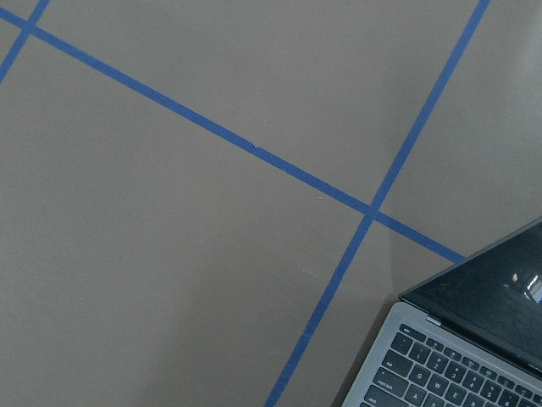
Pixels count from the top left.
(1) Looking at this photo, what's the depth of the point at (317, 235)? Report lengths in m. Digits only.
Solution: 0.392
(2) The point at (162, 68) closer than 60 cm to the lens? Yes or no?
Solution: yes
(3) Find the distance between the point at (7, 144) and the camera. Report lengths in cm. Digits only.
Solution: 40.0
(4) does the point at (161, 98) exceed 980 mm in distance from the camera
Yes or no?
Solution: no
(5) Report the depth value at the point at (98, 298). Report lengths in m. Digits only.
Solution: 0.391
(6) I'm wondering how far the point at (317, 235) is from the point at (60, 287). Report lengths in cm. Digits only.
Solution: 26.2
